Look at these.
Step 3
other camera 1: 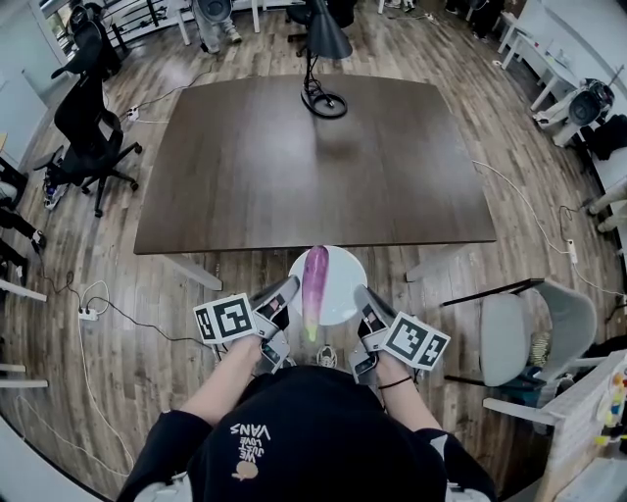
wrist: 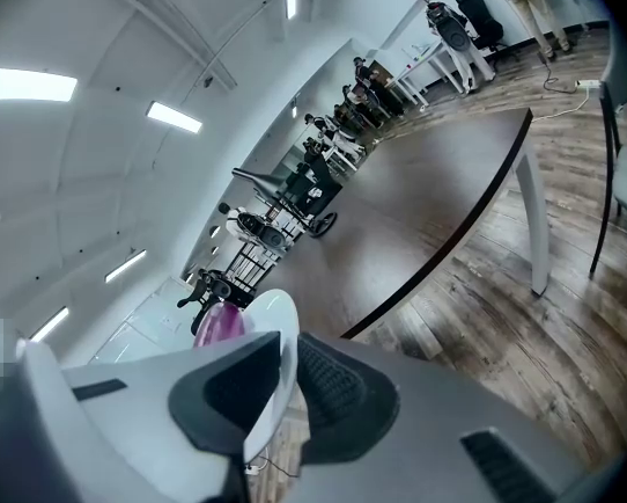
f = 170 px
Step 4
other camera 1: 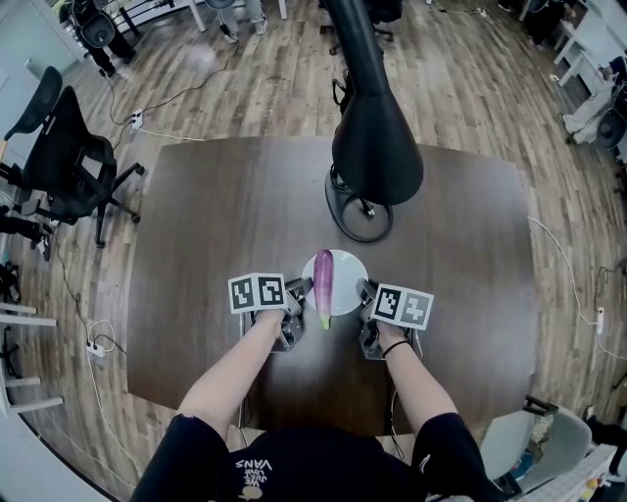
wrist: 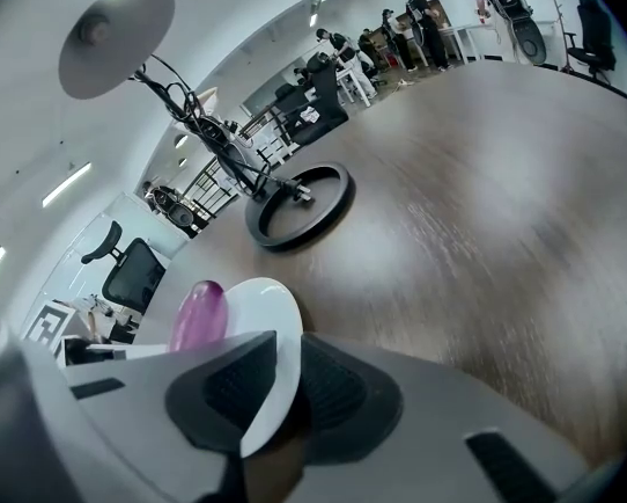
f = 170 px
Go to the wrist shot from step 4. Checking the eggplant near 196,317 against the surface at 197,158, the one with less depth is the eggplant near 196,317.
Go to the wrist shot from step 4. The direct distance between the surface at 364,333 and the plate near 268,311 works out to 0.08 meters.
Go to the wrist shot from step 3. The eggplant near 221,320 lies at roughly 0.15 meters from the camera.
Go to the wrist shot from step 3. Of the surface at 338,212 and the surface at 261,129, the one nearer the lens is the surface at 338,212.
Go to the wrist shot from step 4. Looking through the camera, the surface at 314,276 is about 0.15 meters away.
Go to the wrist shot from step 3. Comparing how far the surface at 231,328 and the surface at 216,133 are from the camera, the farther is the surface at 216,133.
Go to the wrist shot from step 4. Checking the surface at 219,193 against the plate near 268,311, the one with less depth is the plate near 268,311.
